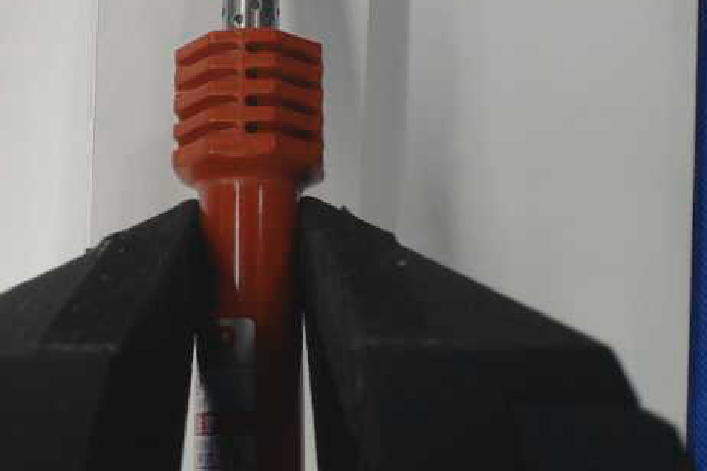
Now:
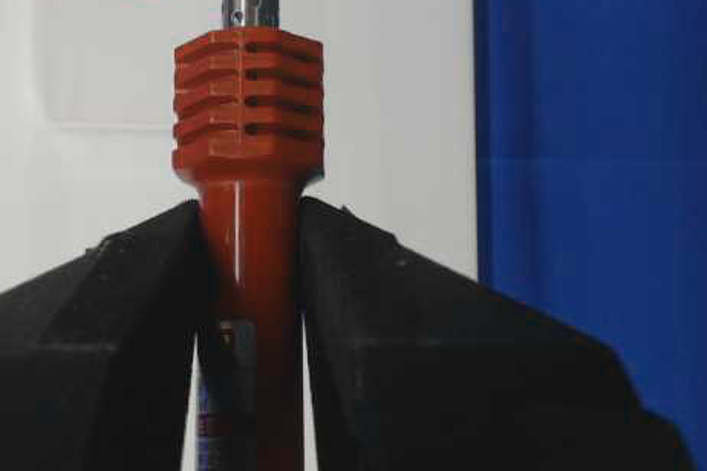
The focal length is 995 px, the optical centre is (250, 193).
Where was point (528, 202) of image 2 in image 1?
out of view
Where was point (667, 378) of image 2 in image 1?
out of view
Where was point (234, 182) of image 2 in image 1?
moved
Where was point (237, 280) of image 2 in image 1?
moved
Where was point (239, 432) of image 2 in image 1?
moved
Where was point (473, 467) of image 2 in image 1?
on the gripper
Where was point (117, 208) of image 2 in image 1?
out of view
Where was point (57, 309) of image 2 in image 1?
on the gripper
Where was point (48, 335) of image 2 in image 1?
on the gripper
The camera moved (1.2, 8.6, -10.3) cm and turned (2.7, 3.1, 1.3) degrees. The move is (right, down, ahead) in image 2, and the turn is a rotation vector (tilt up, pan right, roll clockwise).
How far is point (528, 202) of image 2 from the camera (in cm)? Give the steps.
Same point in image 1: out of view, so can't triangulate
Depth ≈ 33.1 cm
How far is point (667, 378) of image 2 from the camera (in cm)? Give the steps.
Same point in image 1: out of view, so can't triangulate
Depth ≈ 33.7 cm
